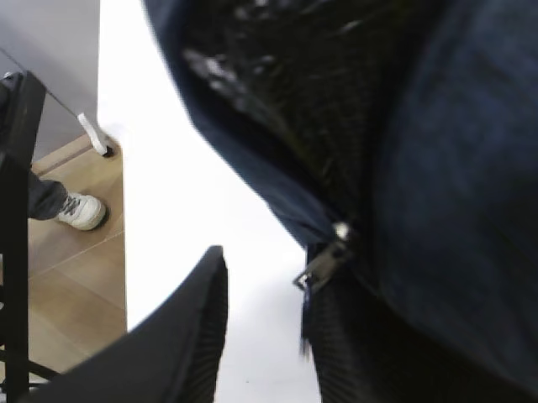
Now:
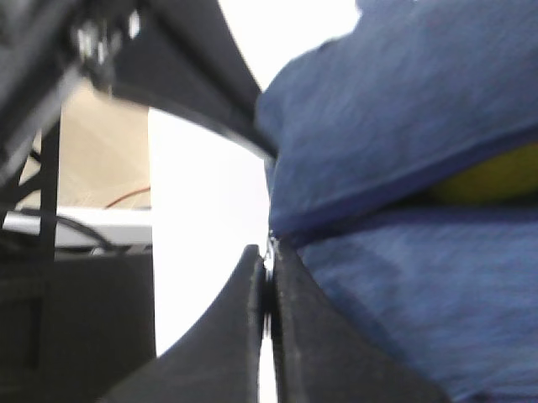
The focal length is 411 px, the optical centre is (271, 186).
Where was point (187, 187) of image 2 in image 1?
[178, 263]
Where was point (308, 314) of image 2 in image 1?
on the gripper
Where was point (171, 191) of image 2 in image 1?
[158, 273]
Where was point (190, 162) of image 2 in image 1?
[181, 230]
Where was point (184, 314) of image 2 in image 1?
out of view
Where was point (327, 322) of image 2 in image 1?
on the gripper
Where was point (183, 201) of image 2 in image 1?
[174, 284]
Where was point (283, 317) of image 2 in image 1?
on the gripper
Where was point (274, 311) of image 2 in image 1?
on the gripper
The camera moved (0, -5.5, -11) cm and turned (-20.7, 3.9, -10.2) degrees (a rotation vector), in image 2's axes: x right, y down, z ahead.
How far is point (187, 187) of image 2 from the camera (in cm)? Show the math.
Match in image 1: (178, 263)
Lens distortion: small
Without the rotation = (178, 263) rotated by (20.7, -3.9, 10.2) degrees = (148, 93)
Disparity in y = 93 − 187 = -94 px
Pixels from centre = 93 − 186 = -93 px
Depth = (focal length × move down − pixels from centre × move ahead) ÷ disparity = (411 × (-5.5) − (-93) × (-11)) ÷ (-94) = (-2260.5 − 1023) ÷ (-94) = -3283.5 ÷ (-94) = 34.9 cm
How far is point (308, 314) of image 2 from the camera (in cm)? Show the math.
Match in image 1: it moves with the camera, so can't triangulate
Estimated depth ≈ 8.1 cm
